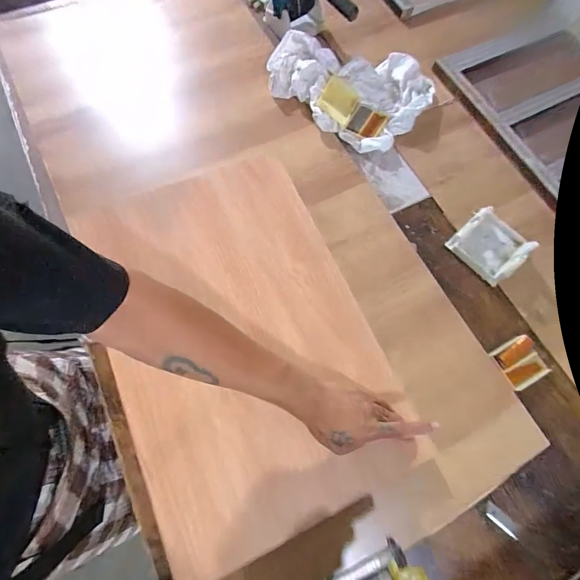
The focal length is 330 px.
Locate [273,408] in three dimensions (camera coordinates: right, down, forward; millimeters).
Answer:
(-25, 177, 488)

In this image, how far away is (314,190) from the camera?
617 millimetres

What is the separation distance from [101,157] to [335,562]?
0.801m

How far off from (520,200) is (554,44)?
34.1cm

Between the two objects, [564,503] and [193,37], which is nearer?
[564,503]

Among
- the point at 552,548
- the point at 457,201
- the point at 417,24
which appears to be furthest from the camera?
the point at 417,24

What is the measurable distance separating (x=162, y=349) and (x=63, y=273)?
108 mm

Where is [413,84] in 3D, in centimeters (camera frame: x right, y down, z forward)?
(25.0, -41.5, 66.1)

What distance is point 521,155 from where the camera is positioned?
2.094 feet

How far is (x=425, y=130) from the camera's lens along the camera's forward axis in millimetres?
670

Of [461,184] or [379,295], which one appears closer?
[379,295]

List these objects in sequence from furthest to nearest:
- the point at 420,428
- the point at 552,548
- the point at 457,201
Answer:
the point at 457,201
the point at 552,548
the point at 420,428

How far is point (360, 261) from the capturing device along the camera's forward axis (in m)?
0.590

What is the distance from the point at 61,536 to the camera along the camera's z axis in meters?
0.411

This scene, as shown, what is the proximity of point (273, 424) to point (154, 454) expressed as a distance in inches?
6.63

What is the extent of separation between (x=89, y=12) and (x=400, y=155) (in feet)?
2.645

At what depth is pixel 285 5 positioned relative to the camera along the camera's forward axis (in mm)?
713

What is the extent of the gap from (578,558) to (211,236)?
721 mm

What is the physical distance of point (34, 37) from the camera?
0.751 meters

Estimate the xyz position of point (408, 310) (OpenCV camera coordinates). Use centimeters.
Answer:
(20.7, 3.6, 57.2)

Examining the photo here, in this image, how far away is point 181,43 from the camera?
75.6 centimetres

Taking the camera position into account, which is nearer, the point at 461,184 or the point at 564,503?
the point at 564,503

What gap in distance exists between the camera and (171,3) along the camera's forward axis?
31.02 inches
